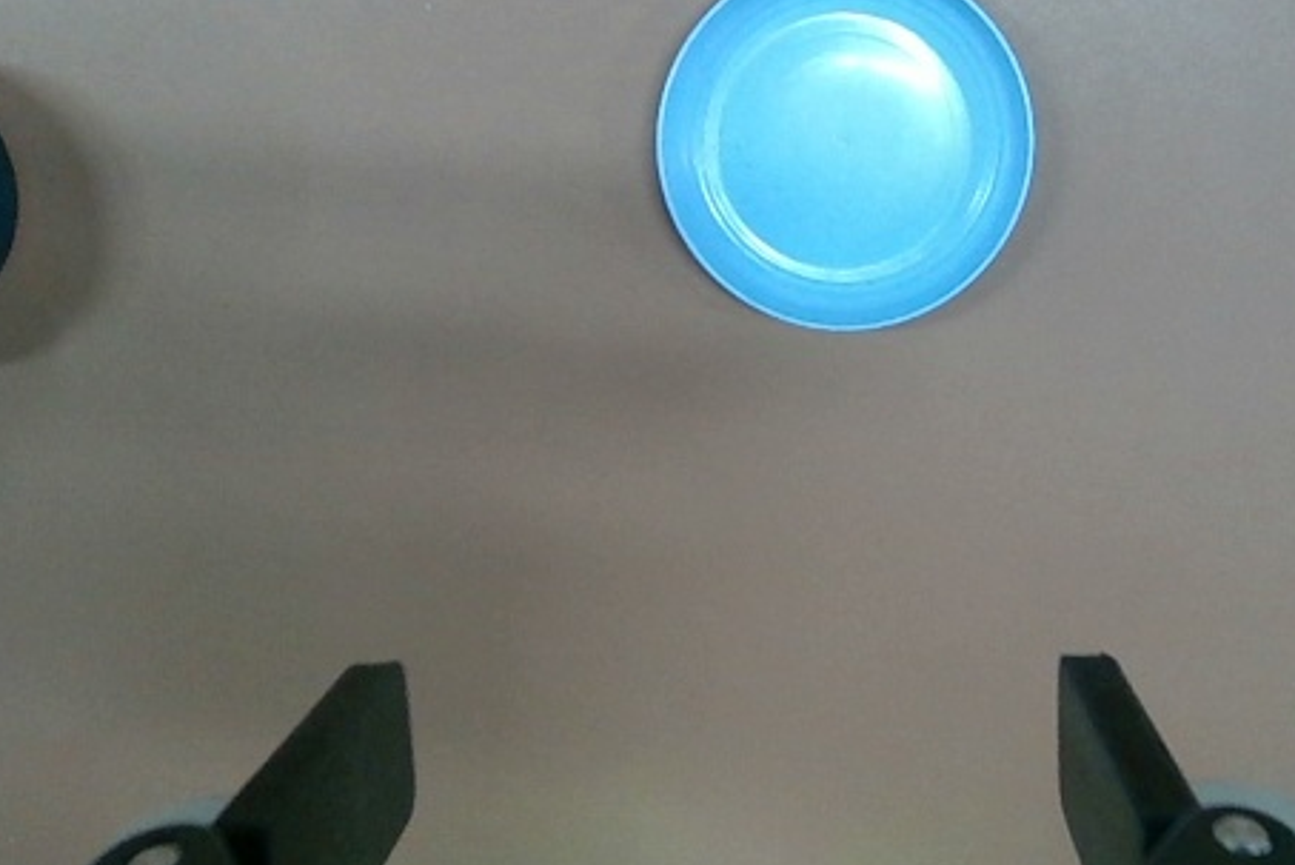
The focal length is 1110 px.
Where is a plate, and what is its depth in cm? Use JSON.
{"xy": [842, 127], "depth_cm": 59.5}
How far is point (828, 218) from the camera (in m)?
0.604
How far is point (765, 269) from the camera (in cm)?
60.7
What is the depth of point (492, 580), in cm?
66.3
